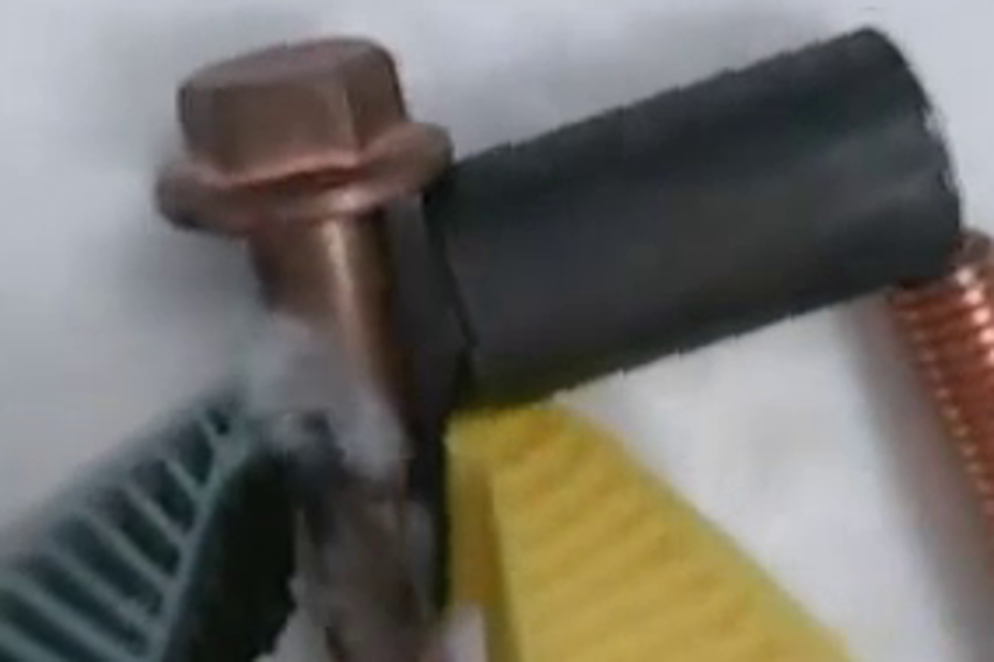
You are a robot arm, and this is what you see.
The estimate for the length of the short black cylindrical sleeve is 3.6 centimetres.
A gripper closing on the short black cylindrical sleeve needs an opening of about 1.8 centimetres.
Between the short black cylindrical sleeve at pixel column 680, row 208 and the flanged hex-head bolt at pixel column 299, row 141, the distance is 2.7 centimetres.
